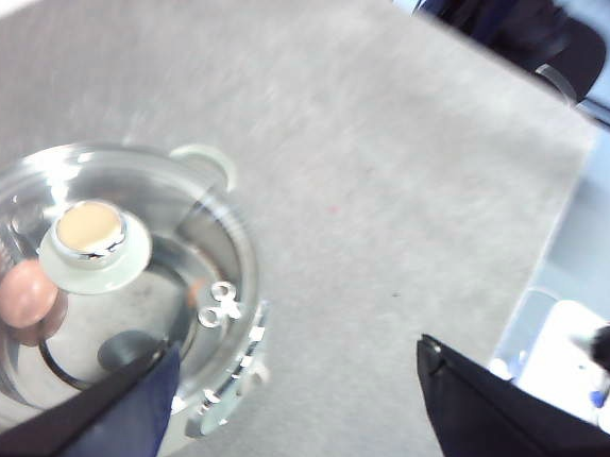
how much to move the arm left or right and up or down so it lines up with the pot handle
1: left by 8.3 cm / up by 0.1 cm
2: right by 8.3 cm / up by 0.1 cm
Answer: 1
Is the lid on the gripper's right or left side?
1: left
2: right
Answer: 1
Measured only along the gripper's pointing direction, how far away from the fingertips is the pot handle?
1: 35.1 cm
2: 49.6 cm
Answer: 1
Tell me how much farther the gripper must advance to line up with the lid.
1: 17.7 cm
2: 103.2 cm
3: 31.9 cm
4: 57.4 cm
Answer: 1
